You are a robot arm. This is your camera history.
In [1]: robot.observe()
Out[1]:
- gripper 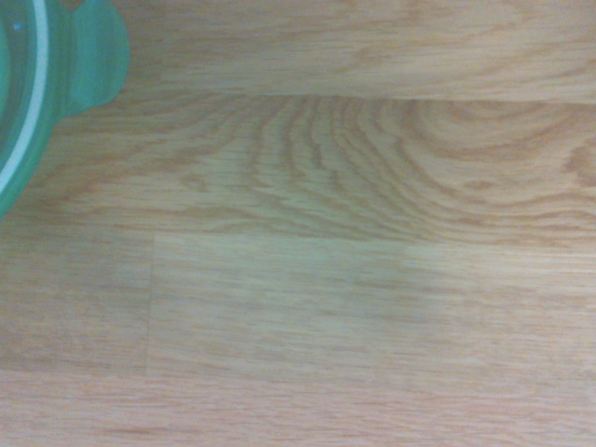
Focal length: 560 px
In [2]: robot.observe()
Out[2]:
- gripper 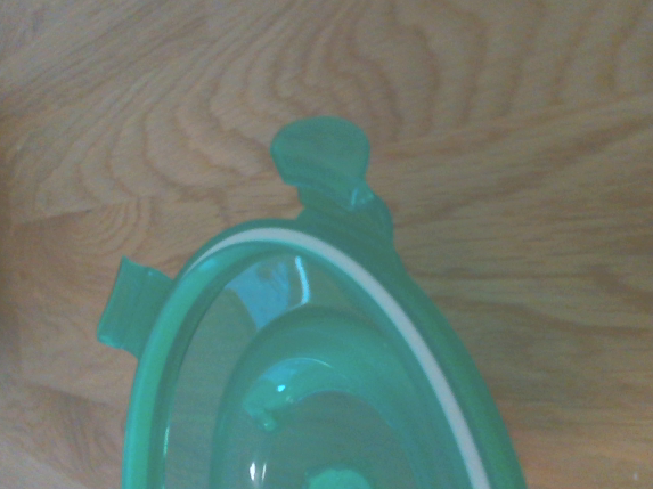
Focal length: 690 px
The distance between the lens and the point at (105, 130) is 29.4cm.
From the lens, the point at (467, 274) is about 16.3cm away.
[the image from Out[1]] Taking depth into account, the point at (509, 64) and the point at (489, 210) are 4.8cm apart.
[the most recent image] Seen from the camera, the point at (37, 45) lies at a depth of 33.7cm.
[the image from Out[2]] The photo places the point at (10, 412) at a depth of 40.7cm.
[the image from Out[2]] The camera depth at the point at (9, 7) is 35.7cm.
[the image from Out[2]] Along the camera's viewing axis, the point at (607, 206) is 13.6cm out.
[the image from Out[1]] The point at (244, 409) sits 18.1cm from the camera.
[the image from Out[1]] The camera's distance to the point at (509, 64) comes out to 18.3cm.
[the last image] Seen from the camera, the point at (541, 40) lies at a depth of 14.2cm.
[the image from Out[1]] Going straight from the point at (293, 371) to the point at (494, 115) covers 10.4cm.
